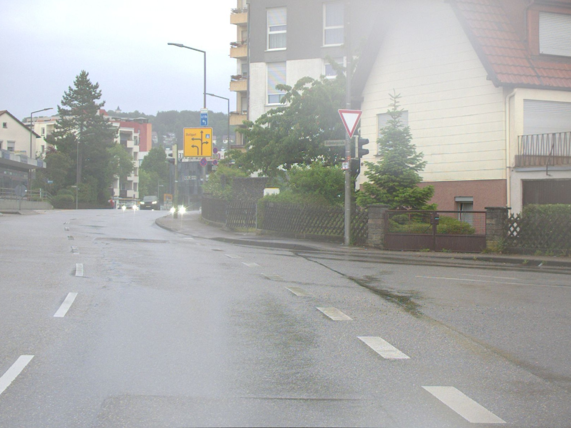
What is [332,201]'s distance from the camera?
36137 millimetres

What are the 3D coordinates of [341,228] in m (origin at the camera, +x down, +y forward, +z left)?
(0.37, 32.59, -1.48)

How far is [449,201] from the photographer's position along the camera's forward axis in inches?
1387

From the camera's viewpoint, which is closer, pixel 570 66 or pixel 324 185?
pixel 570 66

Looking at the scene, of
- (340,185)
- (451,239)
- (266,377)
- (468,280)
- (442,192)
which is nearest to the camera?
(266,377)

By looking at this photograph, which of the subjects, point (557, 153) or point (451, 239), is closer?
point (451, 239)

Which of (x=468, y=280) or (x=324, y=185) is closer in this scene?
(x=468, y=280)

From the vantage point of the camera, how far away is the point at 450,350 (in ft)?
38.5

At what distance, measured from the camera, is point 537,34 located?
33672 mm

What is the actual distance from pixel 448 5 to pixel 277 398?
27.7 meters

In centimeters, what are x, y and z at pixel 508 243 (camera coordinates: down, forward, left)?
(70, 2879, -523)

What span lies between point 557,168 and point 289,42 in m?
35.3

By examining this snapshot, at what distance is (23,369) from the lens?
9954mm

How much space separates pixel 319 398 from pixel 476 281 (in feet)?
38.1

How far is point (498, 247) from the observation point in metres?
28.9

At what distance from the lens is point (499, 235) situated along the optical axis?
2893 centimetres

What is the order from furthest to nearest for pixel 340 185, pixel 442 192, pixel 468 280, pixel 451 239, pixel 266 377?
pixel 340 185 > pixel 442 192 > pixel 451 239 > pixel 468 280 > pixel 266 377

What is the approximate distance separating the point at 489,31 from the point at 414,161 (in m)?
4.30

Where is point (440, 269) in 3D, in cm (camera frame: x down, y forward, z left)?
(105, 2330, -294)

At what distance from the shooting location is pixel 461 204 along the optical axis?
34713 mm

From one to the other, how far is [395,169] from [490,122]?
135 inches

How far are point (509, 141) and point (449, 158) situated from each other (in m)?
2.78

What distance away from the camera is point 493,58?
108ft
